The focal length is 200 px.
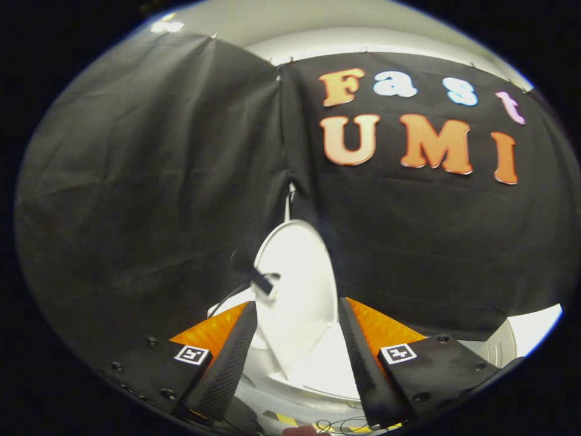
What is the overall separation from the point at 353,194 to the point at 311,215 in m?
0.38

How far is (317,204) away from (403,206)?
0.60m

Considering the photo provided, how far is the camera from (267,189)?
1.26m

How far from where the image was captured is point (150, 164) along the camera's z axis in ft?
2.04

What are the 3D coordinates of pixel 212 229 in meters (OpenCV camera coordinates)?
(-0.402, 0.068, 0.951)

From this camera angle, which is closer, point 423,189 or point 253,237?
point 423,189

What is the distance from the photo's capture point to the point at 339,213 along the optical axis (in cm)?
128.6

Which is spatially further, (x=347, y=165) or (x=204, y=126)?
(x=347, y=165)

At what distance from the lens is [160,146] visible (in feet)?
2.10

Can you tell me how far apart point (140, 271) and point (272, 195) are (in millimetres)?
972

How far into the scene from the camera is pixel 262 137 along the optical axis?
45.54 inches

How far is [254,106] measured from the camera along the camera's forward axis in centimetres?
103.6

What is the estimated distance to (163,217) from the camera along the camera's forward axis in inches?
28.25

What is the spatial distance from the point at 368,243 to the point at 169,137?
131.4 centimetres

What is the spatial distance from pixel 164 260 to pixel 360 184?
45.82 inches

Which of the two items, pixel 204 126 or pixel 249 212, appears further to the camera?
pixel 249 212

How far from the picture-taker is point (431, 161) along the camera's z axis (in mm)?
793

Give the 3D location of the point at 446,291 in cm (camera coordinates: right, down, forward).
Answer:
(99.1, 54.0, 85.2)

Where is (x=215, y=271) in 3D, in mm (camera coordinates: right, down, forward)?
(-417, 334, 978)

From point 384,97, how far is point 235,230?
1261 mm

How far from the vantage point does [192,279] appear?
2.803 ft
